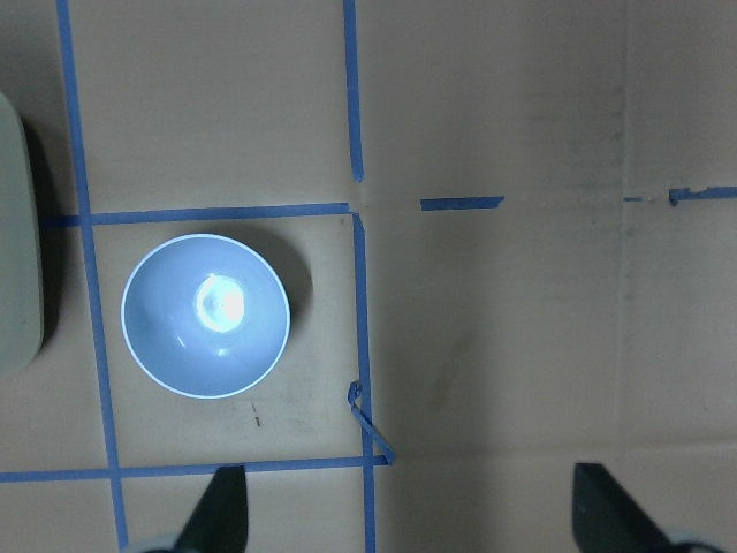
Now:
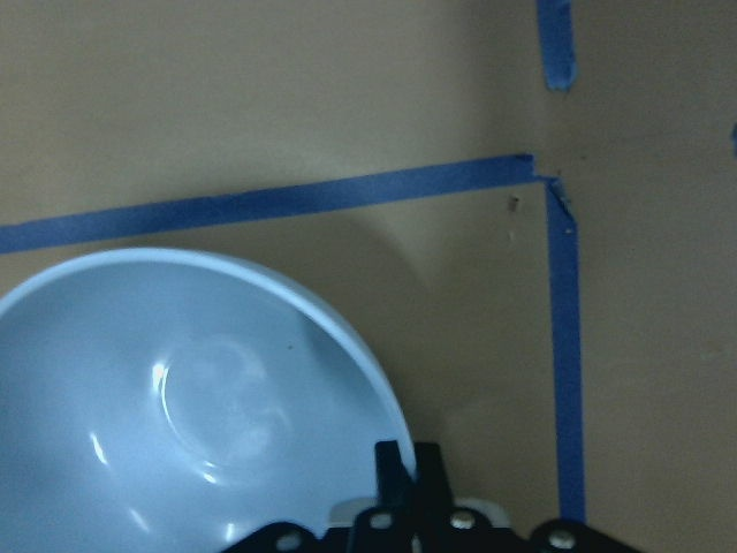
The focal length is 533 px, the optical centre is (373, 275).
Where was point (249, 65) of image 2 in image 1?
[245, 161]
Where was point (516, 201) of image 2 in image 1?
[343, 220]
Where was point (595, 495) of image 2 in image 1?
[372, 346]
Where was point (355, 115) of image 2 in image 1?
[283, 183]
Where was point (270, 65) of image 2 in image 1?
[253, 162]
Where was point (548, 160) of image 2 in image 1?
[354, 206]
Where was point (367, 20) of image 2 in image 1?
[290, 150]
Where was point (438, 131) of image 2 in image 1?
[314, 192]
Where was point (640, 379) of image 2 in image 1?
[389, 295]
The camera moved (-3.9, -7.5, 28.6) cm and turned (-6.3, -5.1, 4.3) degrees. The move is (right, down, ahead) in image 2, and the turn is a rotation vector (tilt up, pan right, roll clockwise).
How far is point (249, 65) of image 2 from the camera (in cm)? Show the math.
Same point in image 1: (245, 161)
Lens distortion: small
With the camera's turn undone = (245, 161) rotated by (6.3, 5.1, -4.3) degrees = (281, 109)
Disparity in y = 109 − 65 = 44 px
Pixels from centre = 109 − 275 = -166 px
Depth = (focal length × move down − pixels from centre × move ahead) ÷ disparity = (533 × (-7.5) − (-166) × 28.6) ÷ 44 = (-3997.5 − (-4747.6)) ÷ 44 = 750.1 ÷ 44 = 17.0 cm
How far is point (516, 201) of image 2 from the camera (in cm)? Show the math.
Same point in image 1: (343, 220)
Lens distortion: small
With the camera's turn undone = (343, 220) rotated by (6.3, 5.1, -4.3) degrees = (384, 161)
Disparity in x = 384 − 516 = -132 px
Pixels from centre = 384 − 373 = 11 px
Depth = (focal length × move right − pixels from centre × move ahead) ÷ disparity = (533 × (-3.9) − 11 × 28.6) ÷ (-132) = (-2078.7 − 314.6) ÷ (-132) = -2393.3 ÷ (-132) = 18.1 cm
